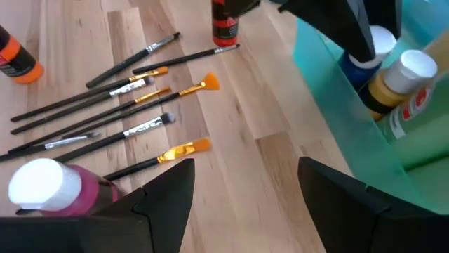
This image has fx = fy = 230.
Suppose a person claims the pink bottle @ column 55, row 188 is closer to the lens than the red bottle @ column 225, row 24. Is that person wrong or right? right
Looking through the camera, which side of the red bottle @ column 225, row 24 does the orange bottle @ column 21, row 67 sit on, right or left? left
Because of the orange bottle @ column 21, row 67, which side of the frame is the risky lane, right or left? left
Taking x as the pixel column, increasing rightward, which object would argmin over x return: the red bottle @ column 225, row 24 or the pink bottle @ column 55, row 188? the pink bottle
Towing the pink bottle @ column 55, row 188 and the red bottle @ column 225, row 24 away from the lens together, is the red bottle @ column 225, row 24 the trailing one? no
